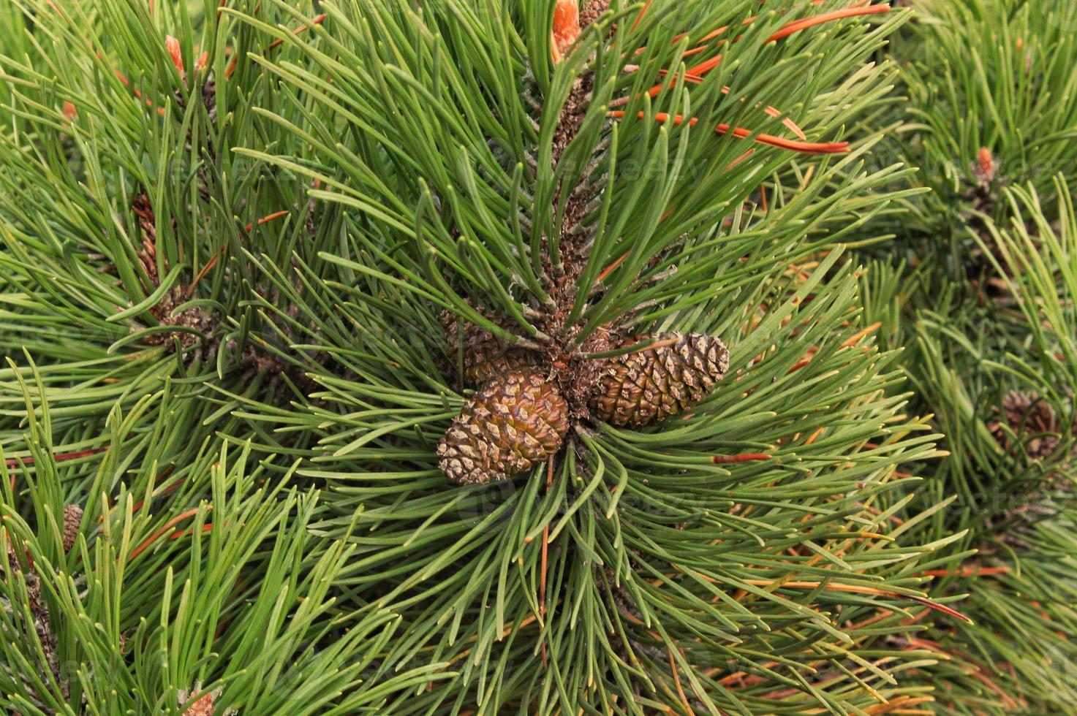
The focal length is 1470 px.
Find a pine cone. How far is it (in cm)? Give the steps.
Pixel: (660, 378)
Opposite edges: (592, 409), (725, 348)
Size in pixels = √((725 - 592)² + (409 - 348)²) = 146 px
Physical size ≈ 4.8 cm
Distance from the camera = focal length · physical size / size in pixels = 1470 · 4.8 / 146 = 48.3 cm
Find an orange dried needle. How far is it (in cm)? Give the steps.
Pixel: (165, 530)
Opposite edges: (127, 558), (212, 505)
Size in pixels = √((212 - 127)² + (558 - 505)²) = 100 px
Physical size ≈ 3.2 cm
Distance from the camera = focal length · physical size / size in pixels = 1470 · 3.2 / 100 = 47.0 cm
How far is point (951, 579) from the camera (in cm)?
60.0
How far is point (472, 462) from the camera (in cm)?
46.1
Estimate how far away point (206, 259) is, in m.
0.531
